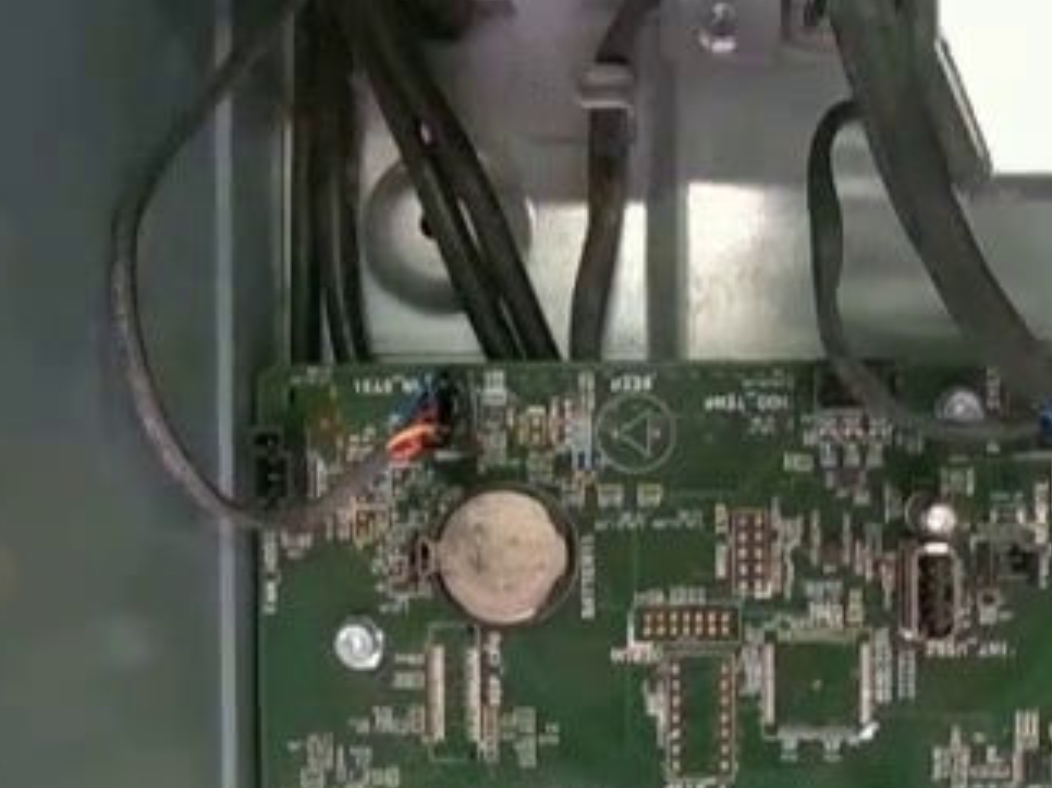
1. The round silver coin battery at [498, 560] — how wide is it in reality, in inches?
About 0.8 in, judging by the image.
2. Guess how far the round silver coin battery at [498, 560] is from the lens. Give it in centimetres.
It's 20.0 cm away.
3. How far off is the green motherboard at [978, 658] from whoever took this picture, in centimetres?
20.5 cm or so.
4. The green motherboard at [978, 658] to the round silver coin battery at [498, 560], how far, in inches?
I'd say 3.0 in.
